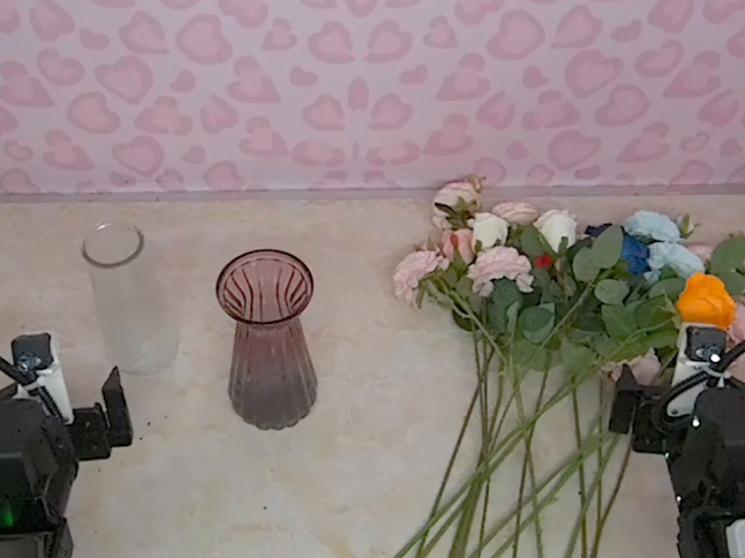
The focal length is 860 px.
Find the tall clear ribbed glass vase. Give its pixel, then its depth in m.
(112, 244), 0.921 m
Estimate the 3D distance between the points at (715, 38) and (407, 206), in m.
0.45
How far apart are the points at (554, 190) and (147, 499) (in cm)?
72.0
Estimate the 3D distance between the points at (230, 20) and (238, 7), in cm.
2.3
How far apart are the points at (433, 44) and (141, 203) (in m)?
0.47
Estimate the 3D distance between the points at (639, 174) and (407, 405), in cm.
52.6
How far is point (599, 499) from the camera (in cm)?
93.4
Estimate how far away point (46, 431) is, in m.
0.73
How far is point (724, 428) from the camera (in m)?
0.72
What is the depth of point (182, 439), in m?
1.00
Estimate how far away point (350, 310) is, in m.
1.11
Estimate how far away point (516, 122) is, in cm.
118.3
